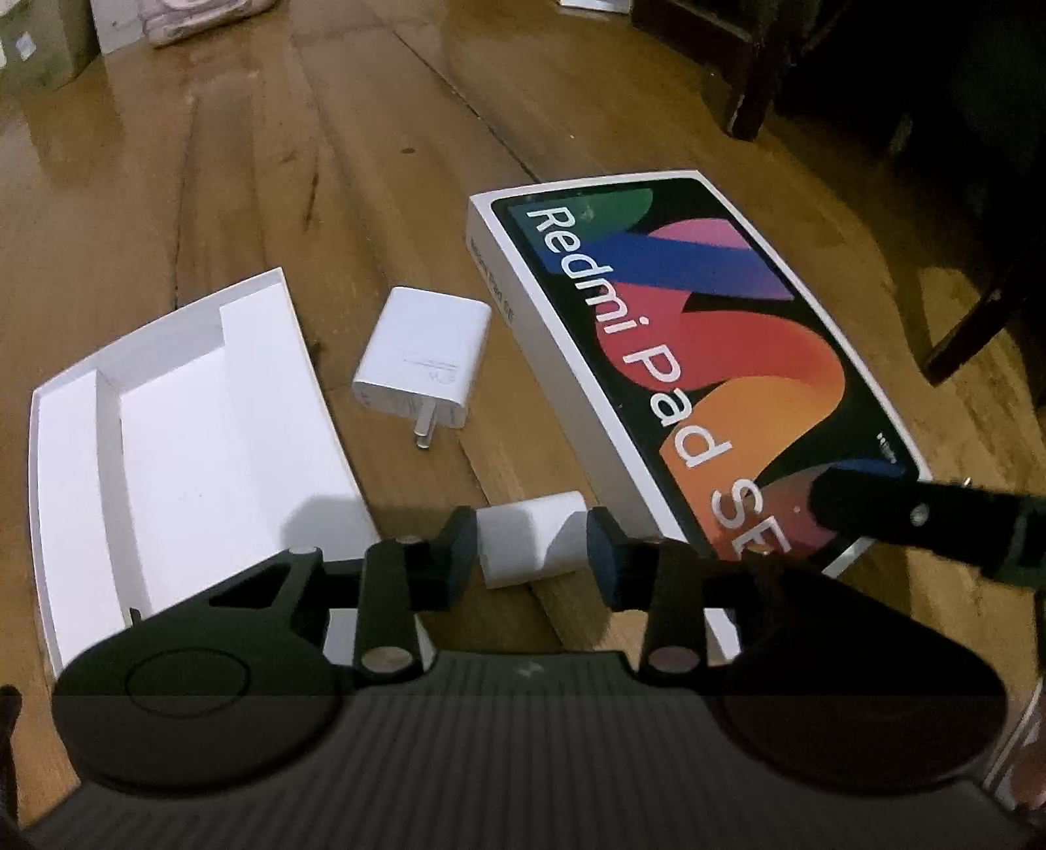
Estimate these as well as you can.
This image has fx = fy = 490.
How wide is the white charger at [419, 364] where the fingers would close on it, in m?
Roughly 0.053 metres.

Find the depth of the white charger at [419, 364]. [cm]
Depth: 21.4 centimetres.

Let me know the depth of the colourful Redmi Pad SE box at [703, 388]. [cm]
Close to 21.1 centimetres.

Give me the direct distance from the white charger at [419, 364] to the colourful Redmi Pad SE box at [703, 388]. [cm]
approx 12.8 centimetres

